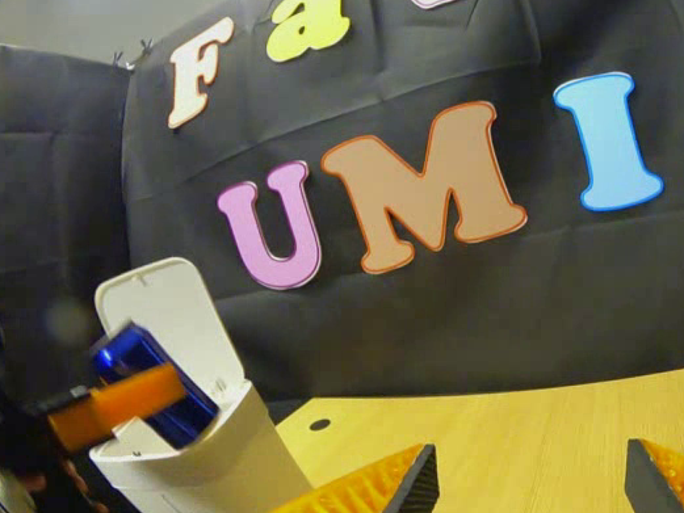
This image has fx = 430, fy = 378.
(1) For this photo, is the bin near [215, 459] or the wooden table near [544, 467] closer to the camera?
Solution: bin
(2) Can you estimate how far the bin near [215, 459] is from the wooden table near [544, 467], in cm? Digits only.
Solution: 45
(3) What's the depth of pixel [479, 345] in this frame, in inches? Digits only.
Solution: 33
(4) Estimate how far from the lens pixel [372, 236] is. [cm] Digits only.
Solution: 92
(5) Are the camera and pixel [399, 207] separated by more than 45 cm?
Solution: yes
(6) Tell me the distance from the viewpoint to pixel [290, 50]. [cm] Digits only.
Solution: 99
